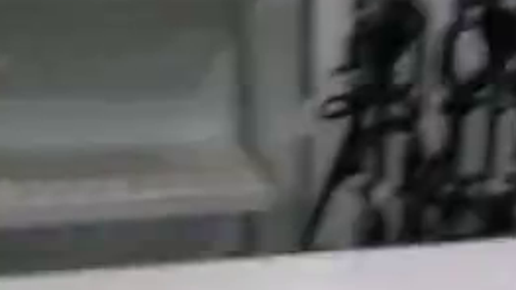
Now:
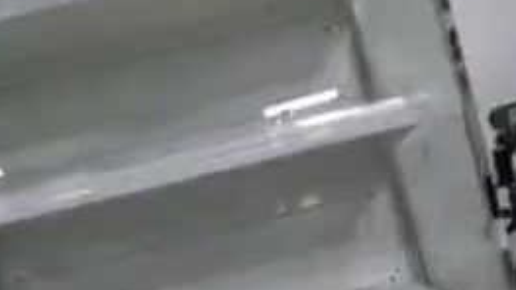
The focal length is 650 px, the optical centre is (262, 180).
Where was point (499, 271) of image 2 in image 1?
[294, 153]
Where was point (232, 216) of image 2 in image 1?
[63, 39]
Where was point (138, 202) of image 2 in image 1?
out of view
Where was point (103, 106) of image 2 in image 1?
out of view
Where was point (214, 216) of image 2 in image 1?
[43, 35]
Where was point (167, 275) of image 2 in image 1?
out of view
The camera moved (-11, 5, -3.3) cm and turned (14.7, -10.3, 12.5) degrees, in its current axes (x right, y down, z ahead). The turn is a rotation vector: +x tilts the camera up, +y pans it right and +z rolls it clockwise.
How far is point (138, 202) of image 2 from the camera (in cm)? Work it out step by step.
In image 1: out of view, so can't triangulate
Depth by eye: about 140.1 cm
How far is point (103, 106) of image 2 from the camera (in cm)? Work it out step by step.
In image 1: out of view, so can't triangulate
Depth by eye: about 142.5 cm
